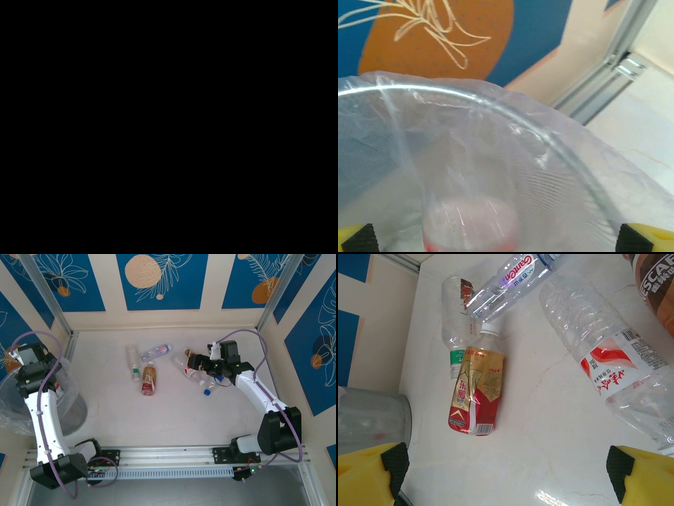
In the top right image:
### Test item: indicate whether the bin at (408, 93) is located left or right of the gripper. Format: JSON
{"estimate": "left"}

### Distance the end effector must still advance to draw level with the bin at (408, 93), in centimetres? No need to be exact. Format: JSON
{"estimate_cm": 10}

